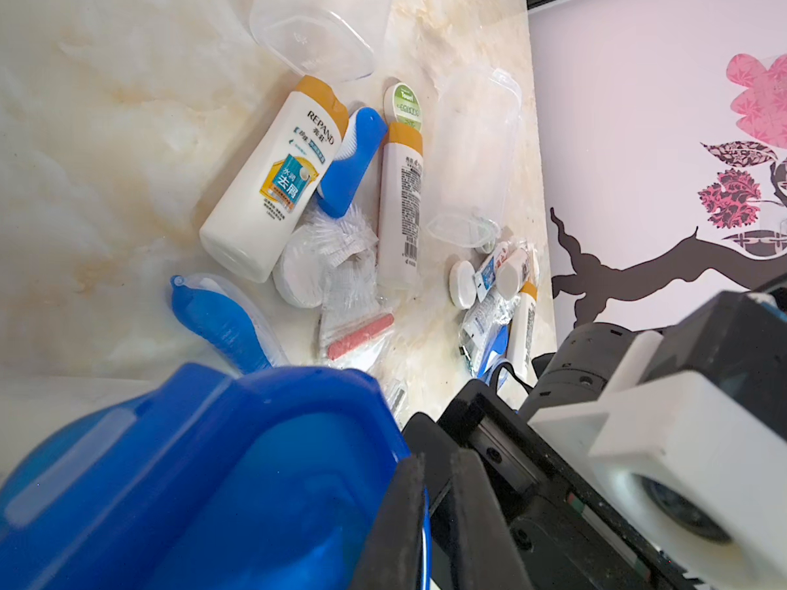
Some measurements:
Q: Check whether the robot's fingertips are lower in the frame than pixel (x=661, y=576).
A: No.
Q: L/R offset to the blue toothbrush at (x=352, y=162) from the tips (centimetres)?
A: Roughly 5.4 cm to the left.
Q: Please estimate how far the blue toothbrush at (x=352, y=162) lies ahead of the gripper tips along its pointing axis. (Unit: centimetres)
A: Roughly 22.6 cm ahead of the tips.
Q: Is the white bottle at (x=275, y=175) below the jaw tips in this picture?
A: No.
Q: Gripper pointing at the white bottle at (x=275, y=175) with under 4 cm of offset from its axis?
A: no
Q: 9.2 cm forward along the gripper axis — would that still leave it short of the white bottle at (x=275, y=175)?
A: yes
